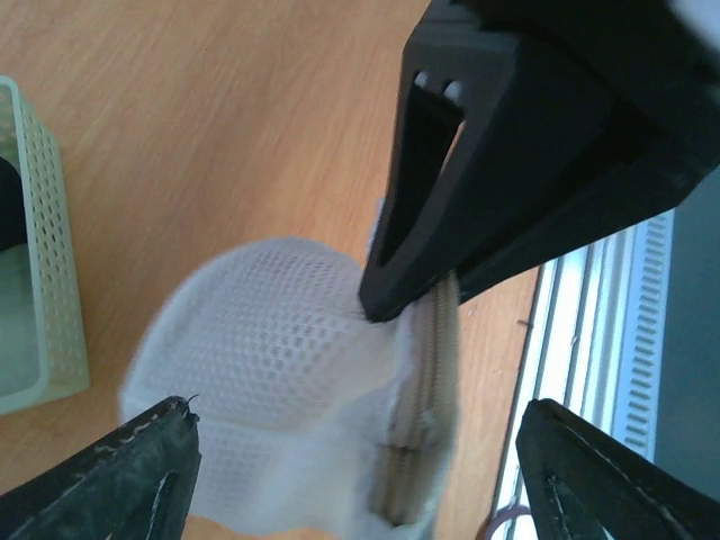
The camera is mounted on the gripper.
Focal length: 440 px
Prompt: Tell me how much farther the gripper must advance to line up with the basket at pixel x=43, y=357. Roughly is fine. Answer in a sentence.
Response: Measured along the approach axis, the fingertips are short of the basket at pixel x=43, y=357 by 0.18 m.

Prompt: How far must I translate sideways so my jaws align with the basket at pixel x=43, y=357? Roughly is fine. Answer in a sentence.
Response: Lining my fingers up with the basket at pixel x=43, y=357 takes a sideways move of 0.23 m left.

